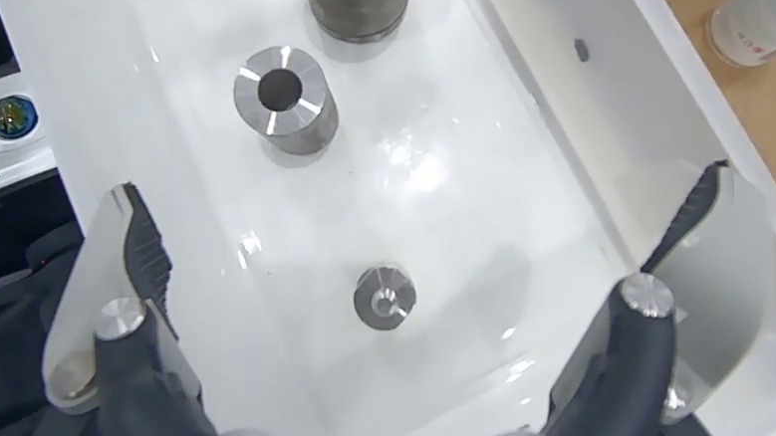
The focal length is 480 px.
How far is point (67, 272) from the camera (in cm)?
54.2
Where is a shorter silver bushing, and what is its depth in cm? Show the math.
Position in the image: (285, 102)
Edges: (261, 134), (317, 64)
Size in the image = √((317 − 261)² + (134 − 64)²) = 90 px
Physical size ≈ 3.6 cm
Depth = focal length × physical size / size in the image = 480 × 3.6 / 90 = 19.2 cm
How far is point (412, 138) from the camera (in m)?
0.242
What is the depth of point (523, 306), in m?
0.231
